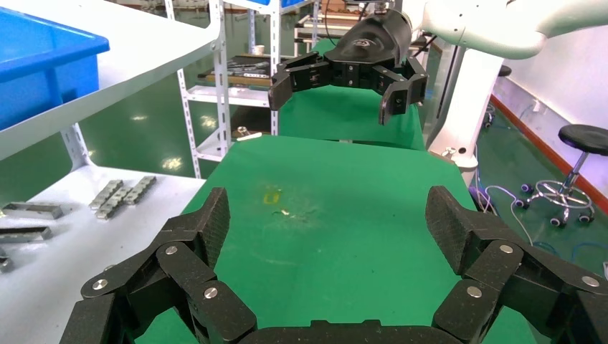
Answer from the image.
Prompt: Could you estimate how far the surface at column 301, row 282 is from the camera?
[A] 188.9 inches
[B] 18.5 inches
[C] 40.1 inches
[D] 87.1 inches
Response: B

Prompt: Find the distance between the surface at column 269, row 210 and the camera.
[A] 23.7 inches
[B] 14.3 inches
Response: A

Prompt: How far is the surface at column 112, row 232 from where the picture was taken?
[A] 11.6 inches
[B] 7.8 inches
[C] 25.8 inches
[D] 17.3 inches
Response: C

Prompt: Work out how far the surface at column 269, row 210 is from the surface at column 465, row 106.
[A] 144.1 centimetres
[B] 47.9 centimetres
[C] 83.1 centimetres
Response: A

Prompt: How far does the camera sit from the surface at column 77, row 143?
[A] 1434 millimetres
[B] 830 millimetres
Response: B

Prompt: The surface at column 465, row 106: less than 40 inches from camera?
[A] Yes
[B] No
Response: B

